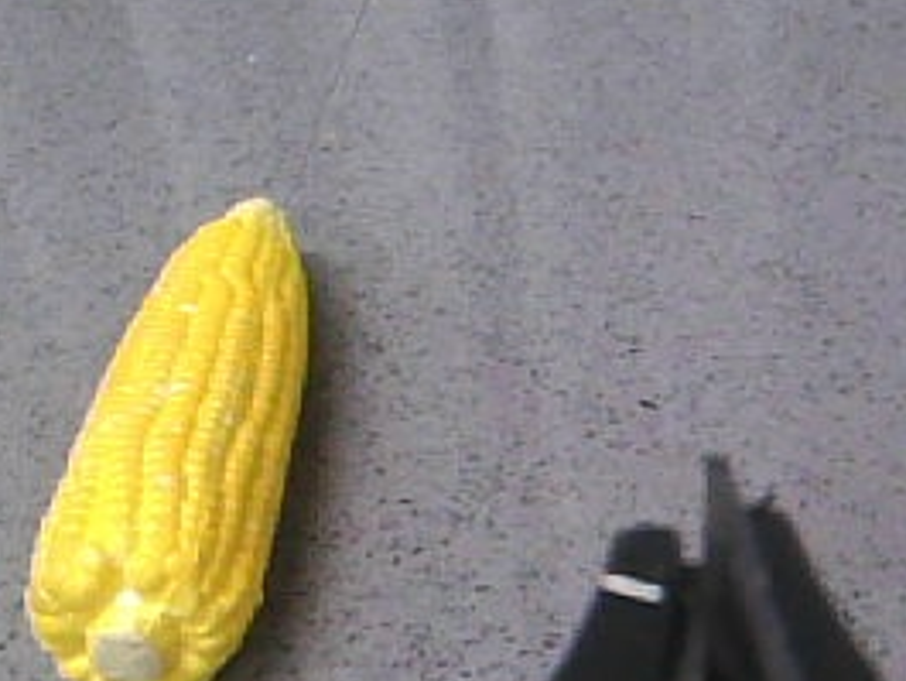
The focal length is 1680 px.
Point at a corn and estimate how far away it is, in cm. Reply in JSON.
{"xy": [155, 538], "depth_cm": 36.2}
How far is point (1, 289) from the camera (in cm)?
52.6
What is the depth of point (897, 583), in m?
0.41
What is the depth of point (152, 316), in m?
0.43
